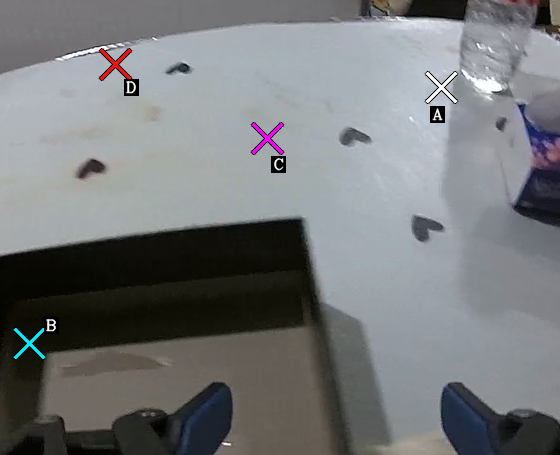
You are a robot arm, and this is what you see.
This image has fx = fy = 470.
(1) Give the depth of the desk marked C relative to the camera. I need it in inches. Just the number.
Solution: 16.1
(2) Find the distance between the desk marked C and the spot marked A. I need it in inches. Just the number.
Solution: 7.9
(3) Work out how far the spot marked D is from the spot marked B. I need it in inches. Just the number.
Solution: 14.4
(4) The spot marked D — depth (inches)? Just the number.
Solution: 20.6
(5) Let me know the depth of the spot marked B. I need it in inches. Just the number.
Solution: 10.9
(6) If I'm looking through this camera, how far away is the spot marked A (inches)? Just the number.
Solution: 18.3
